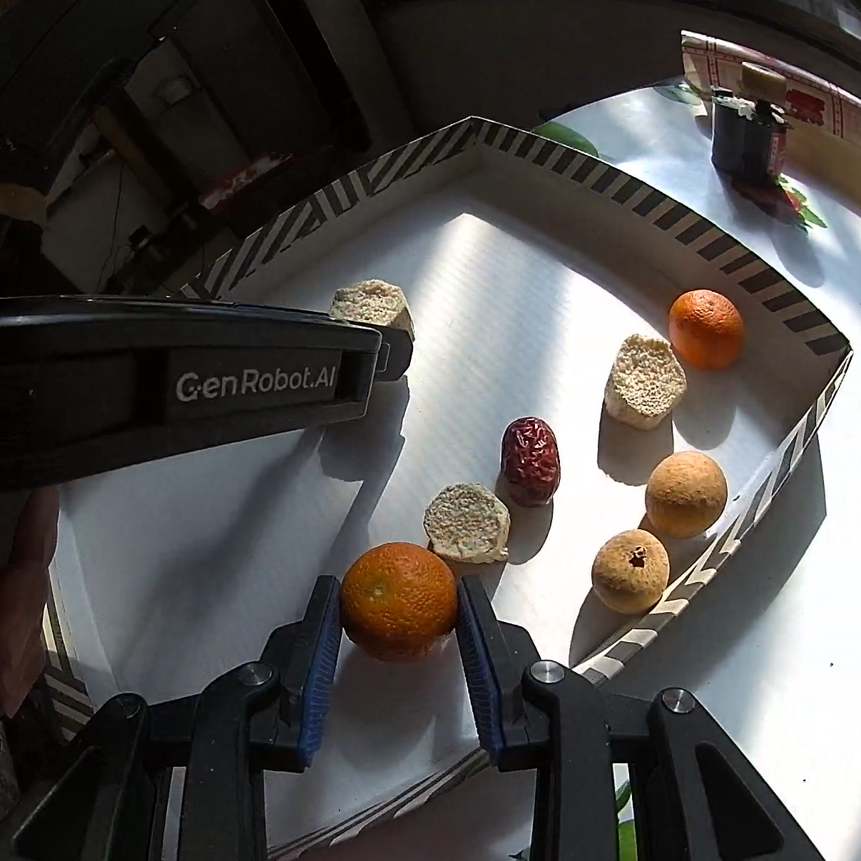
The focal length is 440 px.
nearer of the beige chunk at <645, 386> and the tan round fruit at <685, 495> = the tan round fruit
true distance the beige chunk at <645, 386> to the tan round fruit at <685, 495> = 0.04 m
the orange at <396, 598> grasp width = 0.03 m
